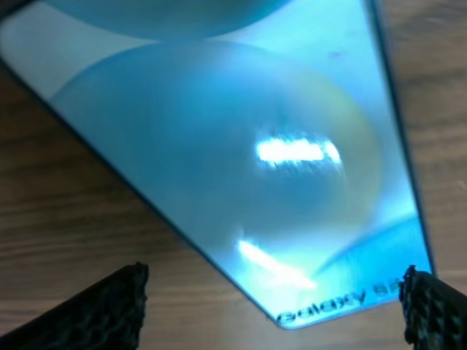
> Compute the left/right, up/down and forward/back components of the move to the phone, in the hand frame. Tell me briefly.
0.5 inches left, 2.3 inches up and 0.0 inches forward in the gripper frame.
